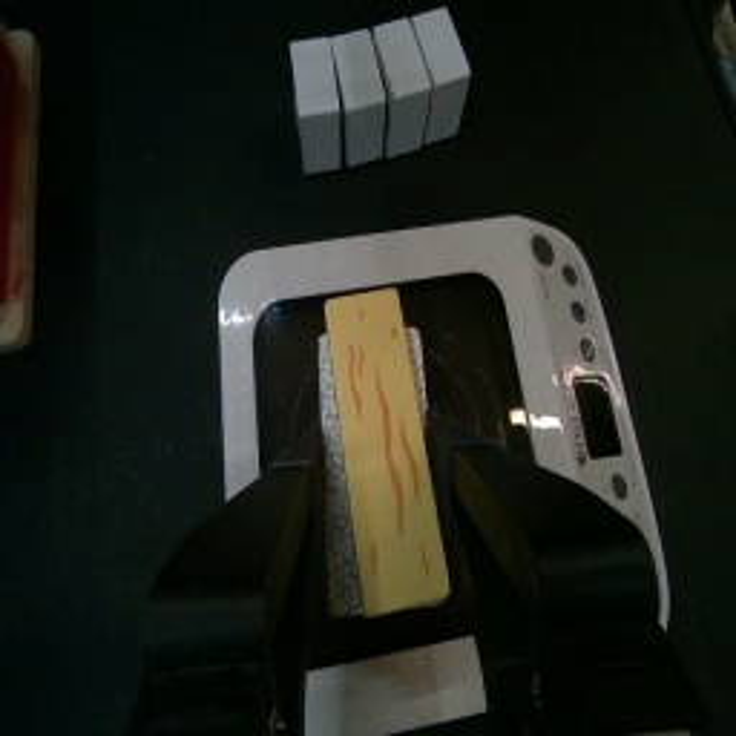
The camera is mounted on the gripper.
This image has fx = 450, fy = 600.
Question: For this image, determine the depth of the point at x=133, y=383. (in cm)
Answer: About 20 cm

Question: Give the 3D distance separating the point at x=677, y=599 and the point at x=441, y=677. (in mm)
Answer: About 105 mm

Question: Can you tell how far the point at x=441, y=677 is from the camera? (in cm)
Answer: About 17 cm

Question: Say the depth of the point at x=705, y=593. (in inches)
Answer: About 7 in

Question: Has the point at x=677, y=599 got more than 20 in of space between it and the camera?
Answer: No

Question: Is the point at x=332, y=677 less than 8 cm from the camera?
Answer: No

